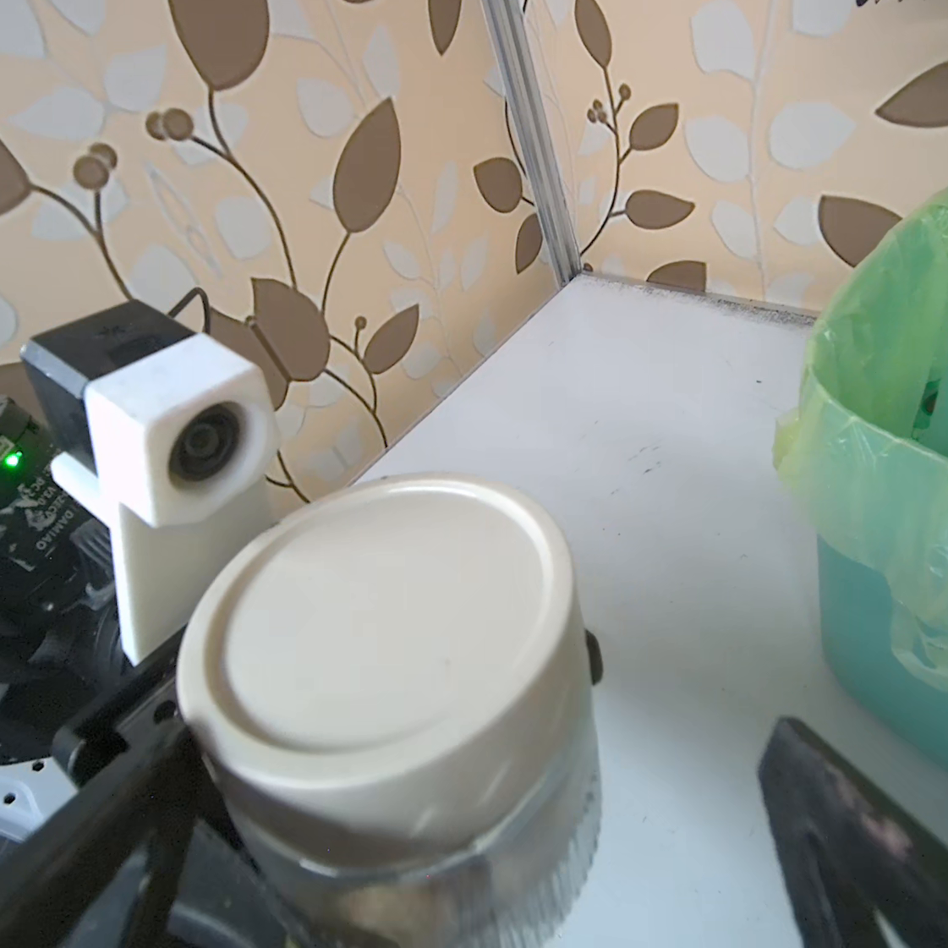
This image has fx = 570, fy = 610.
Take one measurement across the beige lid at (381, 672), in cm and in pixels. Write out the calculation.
Real size ~ 7.4 cm
Edges: (350, 489), (413, 854)
Size in the image = sqrt((413 - 350)**2 + (854 - 489)**2) = 370 px
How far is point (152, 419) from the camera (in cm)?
11.6
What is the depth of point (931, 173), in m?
0.524
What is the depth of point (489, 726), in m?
0.088
